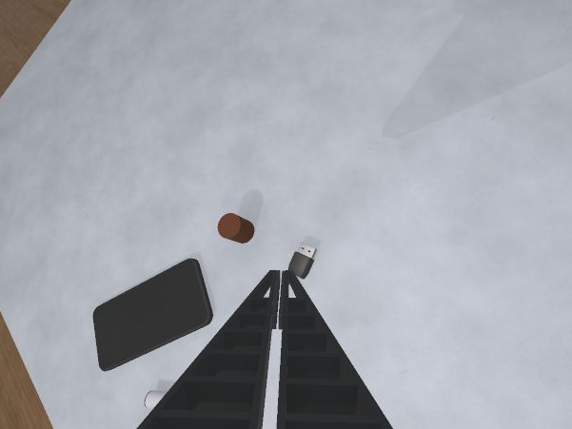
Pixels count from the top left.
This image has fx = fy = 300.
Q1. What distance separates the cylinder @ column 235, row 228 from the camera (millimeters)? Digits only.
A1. 269

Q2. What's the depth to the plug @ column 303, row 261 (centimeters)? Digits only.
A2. 25.8

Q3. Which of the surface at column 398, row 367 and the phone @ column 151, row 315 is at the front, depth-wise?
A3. surface at column 398, row 367

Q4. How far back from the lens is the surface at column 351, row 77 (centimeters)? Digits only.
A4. 29.8

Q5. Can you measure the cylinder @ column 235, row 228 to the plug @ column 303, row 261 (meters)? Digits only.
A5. 0.067

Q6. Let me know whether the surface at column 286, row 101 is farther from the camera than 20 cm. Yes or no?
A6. yes

